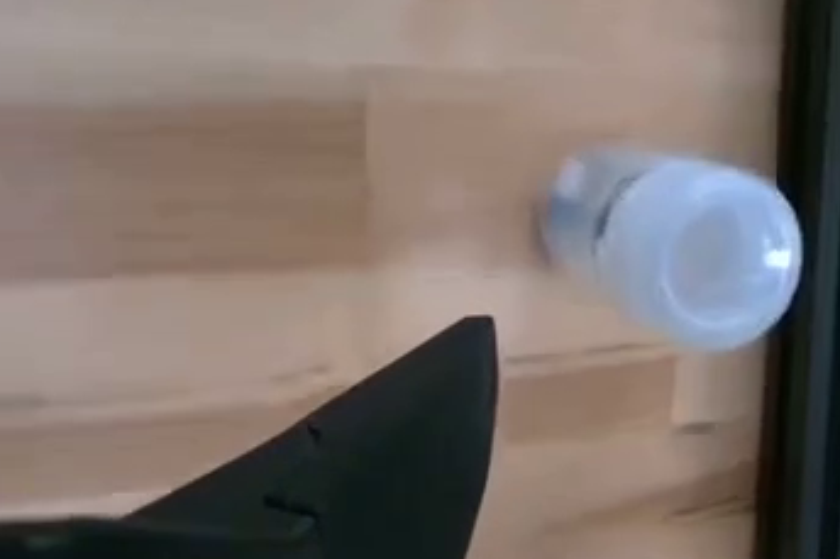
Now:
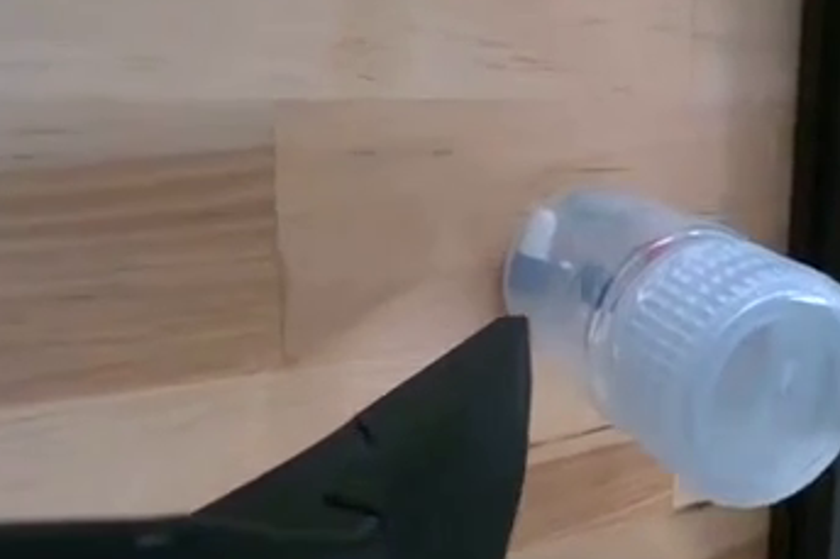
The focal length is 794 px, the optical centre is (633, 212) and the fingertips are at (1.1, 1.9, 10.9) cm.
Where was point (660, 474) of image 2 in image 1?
[660, 397]
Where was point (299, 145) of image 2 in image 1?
[384, 103]
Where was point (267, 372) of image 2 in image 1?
[350, 271]
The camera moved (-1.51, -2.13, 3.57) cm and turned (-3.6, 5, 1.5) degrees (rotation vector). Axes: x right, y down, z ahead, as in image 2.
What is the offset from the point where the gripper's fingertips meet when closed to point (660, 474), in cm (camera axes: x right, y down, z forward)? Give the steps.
Same point in image 1: (660, 397)
Lens distortion: small
Without the rotation = (660, 397) rotated by (3.6, -5, -1.5) degrees = (595, 345)
Parallax in y = 345 − 474 = -129 px
Pixels from centre = 345 − 212 = 133 px
Depth = (focal length × move down − pixels from centre × move ahead) / parallax = (794 × (-2.13) − 133 × 3.57) / (-129) = (-1691.22 − 474.81) / (-129) = -2166.03 / (-129) = 16.8 cm
Right of the camera = (x − centre x) × depth / focal length = (660 − 633) × 16.8 / 794 = 0.6 cm
Down from the camera = (y − centre y) × depth / focal length = (474 − 212) × 16.8 / 794 = 5.5 cm
Offset = (right, down, depth) − fingertips = (0.6, 5.5, 16.8) − (1.1, 1.9, 10.9) = (-0.5, 3.6, 5.9) cm
Between the fingers? no
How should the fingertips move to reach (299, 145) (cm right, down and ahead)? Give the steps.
Same point in image 1: (384, 103)
Lens distortion: small
Without the rotation = (384, 103) rotated by (3.6, -5, -1.5) degrees = (299, 55)
Parallax in y = 55 − 145 = -90 px
Pixels from centre = 55 − 212 = -157 px
Depth = (focal length × move down − pixels from centre × move ahead) / parallax = (794 × (-2.13) − (-157) × 3.57) / (-90) = (-1691.22 − (-560.49)) / (-90) = -1130.73 / (-90) = 12.6 cm
Right of the camera = (x − centre x) × depth / focal length = (299 − 633) × 12.6 / 794 = -5.3 cm
Down from the camera = (y − centre y) × depth / focal length = (145 − 212) × 12.6 / 794 = -1.1 cm
Offset = (right, down, depth) − fingertips = (-5.3, -1.1, 12.6) − (1.1, 1.9, 10.9) = (-6.4, -3.0, 1.7) cm
Between the fingers? no
